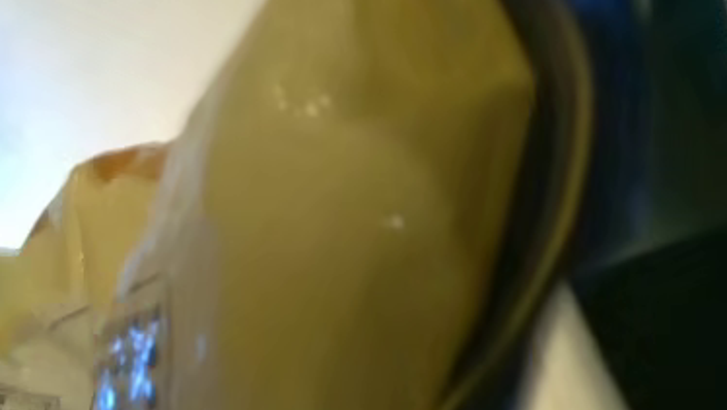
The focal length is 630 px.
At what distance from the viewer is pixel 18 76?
272 mm

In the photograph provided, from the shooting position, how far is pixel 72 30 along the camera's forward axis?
10.52 inches

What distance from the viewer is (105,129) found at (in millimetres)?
283

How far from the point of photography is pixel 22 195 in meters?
0.291

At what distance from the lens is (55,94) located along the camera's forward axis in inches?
10.86

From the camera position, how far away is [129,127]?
0.284 metres

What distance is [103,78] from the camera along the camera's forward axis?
10.82 inches

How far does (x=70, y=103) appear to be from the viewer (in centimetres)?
27.8

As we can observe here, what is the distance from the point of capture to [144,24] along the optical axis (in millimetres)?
272

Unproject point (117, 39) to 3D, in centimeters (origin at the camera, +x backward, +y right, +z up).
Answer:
(-27.0, -11.0, 7.4)
